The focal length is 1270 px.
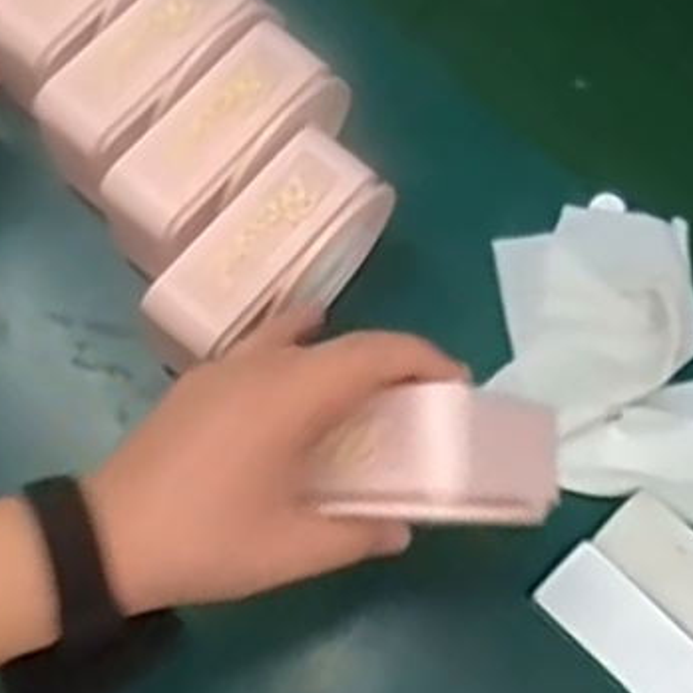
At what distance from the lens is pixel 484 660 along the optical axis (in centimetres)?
65.2

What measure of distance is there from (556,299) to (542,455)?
0.177 meters

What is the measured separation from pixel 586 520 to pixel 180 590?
0.255 m

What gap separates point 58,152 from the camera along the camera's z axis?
61.3 centimetres

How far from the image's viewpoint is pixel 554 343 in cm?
66.7

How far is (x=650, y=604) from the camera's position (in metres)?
0.620

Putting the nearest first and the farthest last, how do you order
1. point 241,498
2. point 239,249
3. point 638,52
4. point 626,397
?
point 241,498 < point 239,249 < point 626,397 < point 638,52

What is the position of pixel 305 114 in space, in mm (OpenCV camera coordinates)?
(-20, -113, 609)

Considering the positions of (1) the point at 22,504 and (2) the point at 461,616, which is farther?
(2) the point at 461,616

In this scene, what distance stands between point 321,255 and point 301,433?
0.156m

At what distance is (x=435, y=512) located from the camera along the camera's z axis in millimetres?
477

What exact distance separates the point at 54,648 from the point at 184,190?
233 millimetres

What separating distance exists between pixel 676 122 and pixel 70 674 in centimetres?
46.6

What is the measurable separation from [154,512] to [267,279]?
163 mm

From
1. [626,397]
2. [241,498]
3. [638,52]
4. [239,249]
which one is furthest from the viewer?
[638,52]

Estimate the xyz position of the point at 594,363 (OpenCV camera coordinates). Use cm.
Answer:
(12.8, 0.8, 65.9)

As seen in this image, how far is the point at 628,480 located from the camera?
0.643m

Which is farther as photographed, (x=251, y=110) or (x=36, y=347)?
(x=36, y=347)

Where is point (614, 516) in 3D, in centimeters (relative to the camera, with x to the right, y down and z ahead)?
(13.2, 8.4, 63.6)

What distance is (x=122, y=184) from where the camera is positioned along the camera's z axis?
60.1 centimetres

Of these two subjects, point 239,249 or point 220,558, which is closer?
point 220,558

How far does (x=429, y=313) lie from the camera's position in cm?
68.0

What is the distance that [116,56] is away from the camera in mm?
618
